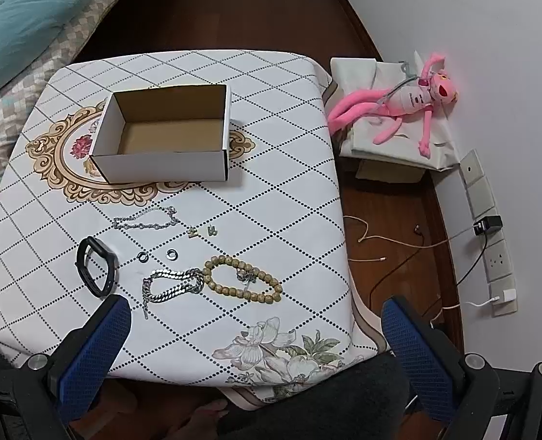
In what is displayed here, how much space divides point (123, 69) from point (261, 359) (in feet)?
1.791

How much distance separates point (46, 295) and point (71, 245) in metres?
0.079

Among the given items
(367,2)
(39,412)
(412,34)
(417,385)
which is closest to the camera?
(39,412)

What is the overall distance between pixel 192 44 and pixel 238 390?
4.388 feet

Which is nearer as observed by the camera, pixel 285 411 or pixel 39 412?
pixel 39 412

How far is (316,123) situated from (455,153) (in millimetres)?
528

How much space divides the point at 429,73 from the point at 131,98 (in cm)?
78.7

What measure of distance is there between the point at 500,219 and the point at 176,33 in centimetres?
148.0

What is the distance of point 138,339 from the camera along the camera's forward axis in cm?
30.1

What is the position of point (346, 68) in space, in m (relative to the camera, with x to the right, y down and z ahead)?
(0.253, -0.492, 0.864)

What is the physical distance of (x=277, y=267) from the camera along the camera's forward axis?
1.162 feet

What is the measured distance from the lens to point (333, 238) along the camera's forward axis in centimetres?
37.3

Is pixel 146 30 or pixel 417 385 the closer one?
pixel 417 385

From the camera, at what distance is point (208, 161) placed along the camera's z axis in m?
0.347

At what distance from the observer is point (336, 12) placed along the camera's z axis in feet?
4.608

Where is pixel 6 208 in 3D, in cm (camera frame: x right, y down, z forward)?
(-42.0, -1.5, 33.7)

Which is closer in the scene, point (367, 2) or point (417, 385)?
point (417, 385)

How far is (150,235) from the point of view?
35.3 centimetres

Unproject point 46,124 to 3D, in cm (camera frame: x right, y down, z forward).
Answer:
(-40.4, -17.2, 40.7)

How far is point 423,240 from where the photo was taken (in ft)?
2.840

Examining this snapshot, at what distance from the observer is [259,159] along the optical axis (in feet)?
1.351

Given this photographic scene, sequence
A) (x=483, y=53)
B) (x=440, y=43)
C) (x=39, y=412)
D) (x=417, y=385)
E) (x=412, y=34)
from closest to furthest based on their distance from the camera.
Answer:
1. (x=39, y=412)
2. (x=417, y=385)
3. (x=483, y=53)
4. (x=440, y=43)
5. (x=412, y=34)

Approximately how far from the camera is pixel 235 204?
0.381m
